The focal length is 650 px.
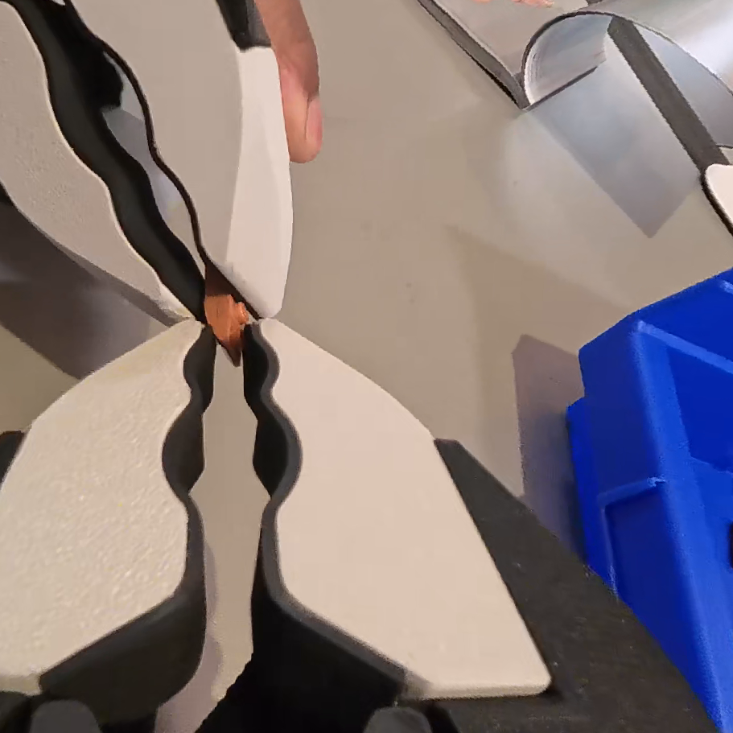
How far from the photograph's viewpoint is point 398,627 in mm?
71

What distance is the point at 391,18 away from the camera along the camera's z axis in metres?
0.38

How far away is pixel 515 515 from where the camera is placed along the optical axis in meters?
0.09

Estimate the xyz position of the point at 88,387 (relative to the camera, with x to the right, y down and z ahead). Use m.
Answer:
(-0.045, 0.003, 0.098)

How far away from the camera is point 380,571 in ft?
0.25

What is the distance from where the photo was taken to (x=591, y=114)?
446 mm

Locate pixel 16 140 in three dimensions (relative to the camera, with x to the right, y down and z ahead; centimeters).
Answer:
(-7.5, -4.8, 12.6)

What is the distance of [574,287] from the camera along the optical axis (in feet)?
1.13

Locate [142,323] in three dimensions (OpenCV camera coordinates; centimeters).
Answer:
(-7.4, -1.4, 20.0)

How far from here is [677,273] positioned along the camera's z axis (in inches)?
15.89

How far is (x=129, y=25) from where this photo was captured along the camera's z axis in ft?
0.38

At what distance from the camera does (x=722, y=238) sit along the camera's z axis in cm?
45.5
